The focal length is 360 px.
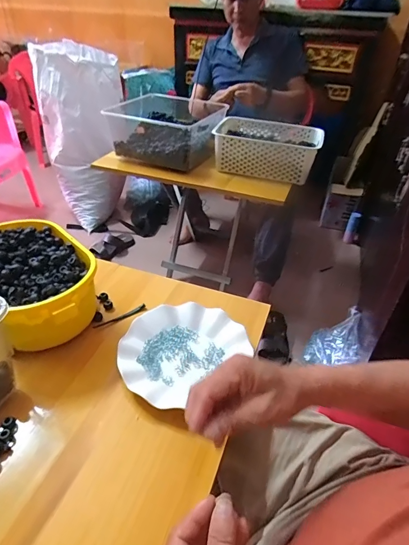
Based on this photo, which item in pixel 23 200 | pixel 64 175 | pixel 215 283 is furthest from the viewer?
pixel 23 200

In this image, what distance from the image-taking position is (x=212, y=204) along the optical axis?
2.086m

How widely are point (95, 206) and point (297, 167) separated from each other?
109.1 centimetres

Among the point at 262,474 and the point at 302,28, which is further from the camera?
the point at 302,28

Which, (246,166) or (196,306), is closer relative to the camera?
(196,306)

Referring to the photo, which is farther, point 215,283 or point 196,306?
point 215,283

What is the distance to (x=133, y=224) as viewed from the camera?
1772mm

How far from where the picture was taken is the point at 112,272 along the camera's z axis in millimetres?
637

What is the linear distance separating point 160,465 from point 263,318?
0.307 m

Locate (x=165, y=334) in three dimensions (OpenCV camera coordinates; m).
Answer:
(-0.059, 0.095, 0.536)

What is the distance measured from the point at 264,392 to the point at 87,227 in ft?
5.235

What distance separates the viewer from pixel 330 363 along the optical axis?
1.029 m

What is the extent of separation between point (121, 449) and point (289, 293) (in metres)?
1.276

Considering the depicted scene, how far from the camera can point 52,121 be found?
1.653 meters

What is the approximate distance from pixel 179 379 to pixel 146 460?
0.107 meters

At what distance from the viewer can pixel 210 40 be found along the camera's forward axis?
1.693 m

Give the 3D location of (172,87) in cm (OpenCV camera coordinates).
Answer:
(-16.4, -94.3, 184.9)

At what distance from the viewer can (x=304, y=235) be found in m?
1.921

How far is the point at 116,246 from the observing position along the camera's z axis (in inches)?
62.08

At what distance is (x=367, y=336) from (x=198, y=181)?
65.8 cm

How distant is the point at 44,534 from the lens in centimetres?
34.2

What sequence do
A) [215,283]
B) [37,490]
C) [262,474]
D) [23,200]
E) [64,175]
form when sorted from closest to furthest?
[37,490] → [262,474] → [215,283] → [64,175] → [23,200]

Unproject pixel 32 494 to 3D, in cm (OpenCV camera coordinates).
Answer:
(-18.0, 23.3, 36.7)
